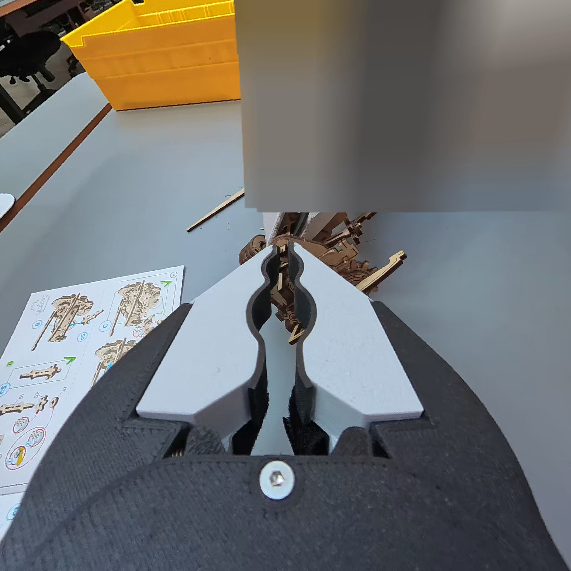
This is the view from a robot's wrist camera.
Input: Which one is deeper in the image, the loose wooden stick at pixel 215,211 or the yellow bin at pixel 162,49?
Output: The yellow bin
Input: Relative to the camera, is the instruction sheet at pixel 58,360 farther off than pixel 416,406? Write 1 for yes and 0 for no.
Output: 1
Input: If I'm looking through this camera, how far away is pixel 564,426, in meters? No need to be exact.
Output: Approximately 0.16 meters
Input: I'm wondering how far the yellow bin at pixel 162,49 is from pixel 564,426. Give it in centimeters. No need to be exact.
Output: Approximately 55 centimeters
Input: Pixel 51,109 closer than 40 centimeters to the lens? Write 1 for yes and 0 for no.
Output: 0
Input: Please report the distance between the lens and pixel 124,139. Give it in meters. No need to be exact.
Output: Approximately 0.42 meters
